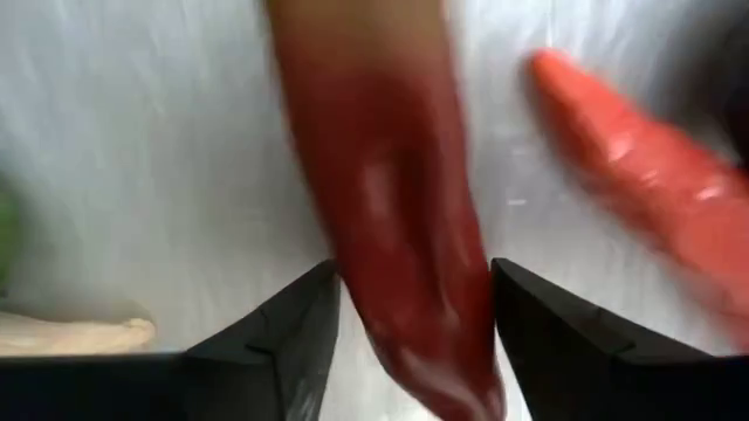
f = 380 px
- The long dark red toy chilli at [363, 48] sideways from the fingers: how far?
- Left 1.4 cm.
